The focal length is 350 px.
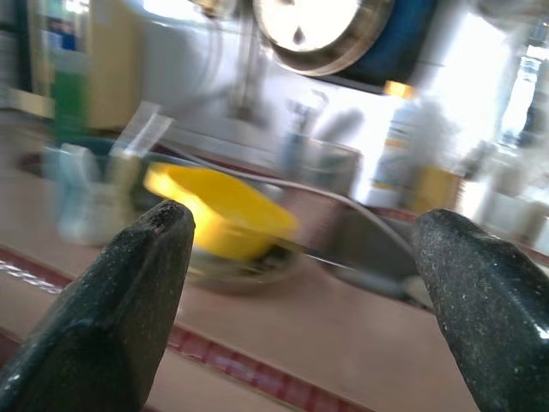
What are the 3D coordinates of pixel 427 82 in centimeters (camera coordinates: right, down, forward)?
(28.6, -22.1, 65.1)

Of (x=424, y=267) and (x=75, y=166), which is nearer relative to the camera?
(x=424, y=267)

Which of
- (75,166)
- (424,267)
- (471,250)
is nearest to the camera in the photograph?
(471,250)

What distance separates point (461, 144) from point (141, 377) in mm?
649

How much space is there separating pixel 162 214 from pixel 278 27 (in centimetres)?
66.0

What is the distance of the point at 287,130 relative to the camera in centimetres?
76.0

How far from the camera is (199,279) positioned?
1.003 ft

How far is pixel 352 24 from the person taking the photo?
58.8 cm

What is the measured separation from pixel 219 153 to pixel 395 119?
0.412m

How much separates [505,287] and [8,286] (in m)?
0.361

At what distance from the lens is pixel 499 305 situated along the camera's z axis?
0.064 metres

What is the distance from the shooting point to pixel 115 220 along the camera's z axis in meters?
0.332

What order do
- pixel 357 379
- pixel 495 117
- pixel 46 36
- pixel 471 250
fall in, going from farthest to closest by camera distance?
1. pixel 46 36
2. pixel 495 117
3. pixel 357 379
4. pixel 471 250

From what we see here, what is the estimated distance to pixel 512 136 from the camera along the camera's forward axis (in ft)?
1.528

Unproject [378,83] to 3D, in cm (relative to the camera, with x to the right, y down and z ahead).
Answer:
(19.2, -21.8, 64.6)

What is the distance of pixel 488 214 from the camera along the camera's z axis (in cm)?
61.5

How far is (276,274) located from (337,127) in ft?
1.619

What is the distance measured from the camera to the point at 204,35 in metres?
0.770

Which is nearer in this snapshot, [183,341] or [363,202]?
[183,341]

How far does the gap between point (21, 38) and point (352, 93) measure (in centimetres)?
70.5

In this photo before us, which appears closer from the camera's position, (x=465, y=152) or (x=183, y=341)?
(x=183, y=341)

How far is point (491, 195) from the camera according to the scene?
1.984 feet

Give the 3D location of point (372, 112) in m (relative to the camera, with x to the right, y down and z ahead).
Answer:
(0.194, -0.176, 0.694)
